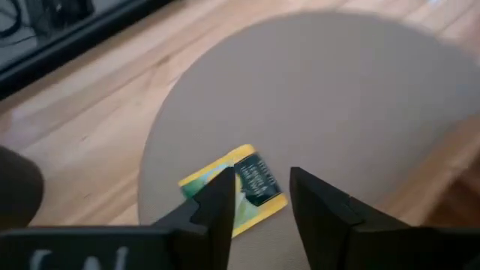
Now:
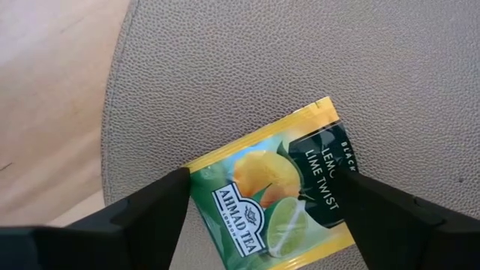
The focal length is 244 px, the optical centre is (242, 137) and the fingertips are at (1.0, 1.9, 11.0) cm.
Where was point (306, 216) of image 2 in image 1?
[246, 201]
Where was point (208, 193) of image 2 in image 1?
[193, 194]
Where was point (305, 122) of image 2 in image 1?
[239, 154]
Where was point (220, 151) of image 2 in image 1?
[197, 173]
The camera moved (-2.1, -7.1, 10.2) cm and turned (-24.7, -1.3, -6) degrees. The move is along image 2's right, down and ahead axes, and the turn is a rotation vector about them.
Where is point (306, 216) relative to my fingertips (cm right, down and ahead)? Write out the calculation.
Same point in image 1: (246, 201)
Lens distortion: small
Corrected for the turn = (246, 201) rotated by (24.7, 1.3, 6) degrees = (250, 95)
Parallax in y = 95 - 216 = -121 px
Pixels from centre = 95 - 137 = -42 px
Depth = (focal length * move down - pixels from centre * move ahead) / parallax = (244 * (-7.1) - (-42) * 10.2) / (-121) = (-1732.4 - (-428.4)) / (-121) = -1304 / (-121) = 10.8 cm
Right of the camera = (x - centre x) * depth / focal length = (306 - 242) * 10.8 / 244 = 2.8 cm
Down from the camera = (y - centre y) * depth / focal length = (216 - 137) * 10.8 / 244 = 3.5 cm
From the fingertips = (right, down, depth) - fingertips = (2.8, 3.5, 10.8) - (1.0, 1.9, 11.0) = (1.8, 1.6, -0.2) cm
Is that point where the fingertips would close? maybe
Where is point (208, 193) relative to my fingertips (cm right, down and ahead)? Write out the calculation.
Same point in image 1: (193, 194)
Lens distortion: small
Corrected for the turn = (193, 194) rotated by (24.7, 1.3, 6) degrees = (199, 82)
Parallax in y = 82 - 193 = -111 px
Pixels from centre = 82 - 137 = -55 px
Depth = (focal length * move down - pixels from centre * move ahead) / parallax = (244 * (-7.1) - (-55) * 10.2) / (-111) = (-1732.4 - (-561)) / (-111) = -1171.4 / (-111) = 10.6 cm
Right of the camera = (x - centre x) * depth / focal length = (208 - 242) * 10.6 / 244 = -1.5 cm
Down from the camera = (y - centre y) * depth / focal length = (193 - 137) * 10.6 / 244 = 2.4 cm
From the fingertips = (right, down, depth) - fingertips = (-1.5, 2.4, 10.6) - (1.0, 1.9, 11.0) = (-2.5, 0.5, -0.4) cm
Is that point where the fingertips would close? maybe
